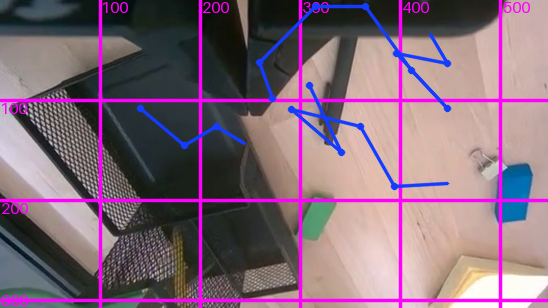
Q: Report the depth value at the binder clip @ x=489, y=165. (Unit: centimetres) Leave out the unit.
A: 22.7
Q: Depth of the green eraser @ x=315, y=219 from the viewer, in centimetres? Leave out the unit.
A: 26.0
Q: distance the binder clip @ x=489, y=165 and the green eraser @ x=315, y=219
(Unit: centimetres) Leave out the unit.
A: 13.6
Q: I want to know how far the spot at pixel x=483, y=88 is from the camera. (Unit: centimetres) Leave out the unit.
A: 20.2
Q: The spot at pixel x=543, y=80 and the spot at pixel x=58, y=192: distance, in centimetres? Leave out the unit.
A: 37.3
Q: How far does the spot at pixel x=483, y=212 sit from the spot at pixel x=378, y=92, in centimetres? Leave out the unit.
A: 14.1
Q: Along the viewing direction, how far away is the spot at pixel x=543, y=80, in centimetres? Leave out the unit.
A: 19.7
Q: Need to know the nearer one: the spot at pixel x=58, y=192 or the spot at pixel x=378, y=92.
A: spot at pixel x=378, y=92
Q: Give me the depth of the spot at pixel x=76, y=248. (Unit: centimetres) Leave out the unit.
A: 30.2
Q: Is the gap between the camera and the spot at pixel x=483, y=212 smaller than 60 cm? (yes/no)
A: Yes.
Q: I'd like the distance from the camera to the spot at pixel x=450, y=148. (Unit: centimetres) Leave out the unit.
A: 22.6
